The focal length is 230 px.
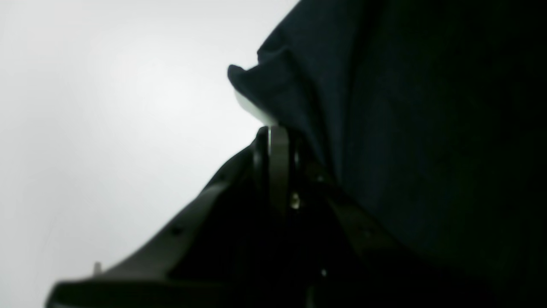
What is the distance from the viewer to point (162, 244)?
0.058 meters

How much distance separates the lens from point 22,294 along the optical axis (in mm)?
135

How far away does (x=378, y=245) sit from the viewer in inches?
2.31

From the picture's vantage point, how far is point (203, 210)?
0.070 meters

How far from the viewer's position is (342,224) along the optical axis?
6.6 cm

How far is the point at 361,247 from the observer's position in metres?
0.058

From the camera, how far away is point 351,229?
2.53 inches
